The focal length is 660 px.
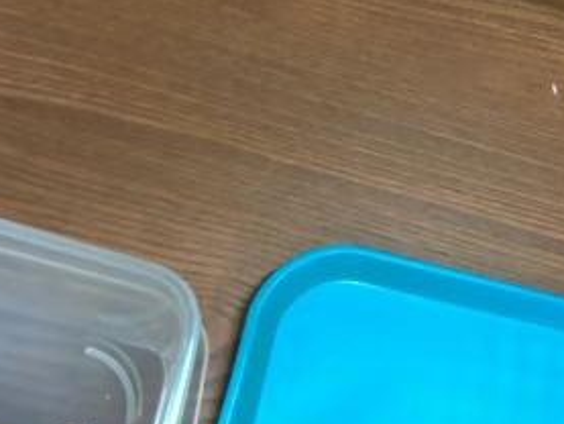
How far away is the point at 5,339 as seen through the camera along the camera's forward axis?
0.311 m

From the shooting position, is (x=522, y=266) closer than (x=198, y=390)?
No

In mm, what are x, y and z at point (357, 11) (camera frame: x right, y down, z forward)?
(46, -119, 396)

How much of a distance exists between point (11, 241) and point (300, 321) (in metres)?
0.143

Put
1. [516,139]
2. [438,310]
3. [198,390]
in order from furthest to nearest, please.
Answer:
[516,139] > [438,310] > [198,390]

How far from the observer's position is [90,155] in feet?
1.143

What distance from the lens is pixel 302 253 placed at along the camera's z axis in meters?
0.341

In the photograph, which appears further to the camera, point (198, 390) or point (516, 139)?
point (516, 139)

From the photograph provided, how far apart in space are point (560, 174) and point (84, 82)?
10.45 inches

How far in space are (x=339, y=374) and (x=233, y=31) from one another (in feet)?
0.641

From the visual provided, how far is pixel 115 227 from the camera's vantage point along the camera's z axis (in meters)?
0.337

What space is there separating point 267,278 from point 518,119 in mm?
179

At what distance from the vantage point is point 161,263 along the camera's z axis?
0.333 metres

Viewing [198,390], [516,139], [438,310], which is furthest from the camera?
[516,139]

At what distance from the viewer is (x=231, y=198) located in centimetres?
34.8

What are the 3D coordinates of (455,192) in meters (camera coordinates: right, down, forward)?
(0.097, -0.011, 0.362)

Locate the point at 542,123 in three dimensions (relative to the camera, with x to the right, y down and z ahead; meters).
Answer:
(0.159, -0.055, 0.384)

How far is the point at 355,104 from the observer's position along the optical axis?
37.4cm

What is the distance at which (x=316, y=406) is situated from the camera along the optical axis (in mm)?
314

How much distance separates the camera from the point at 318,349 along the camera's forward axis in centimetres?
32.3

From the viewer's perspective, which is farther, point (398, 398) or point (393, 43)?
point (393, 43)

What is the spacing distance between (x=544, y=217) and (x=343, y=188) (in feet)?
0.390

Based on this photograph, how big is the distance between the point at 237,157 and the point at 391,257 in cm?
9.6
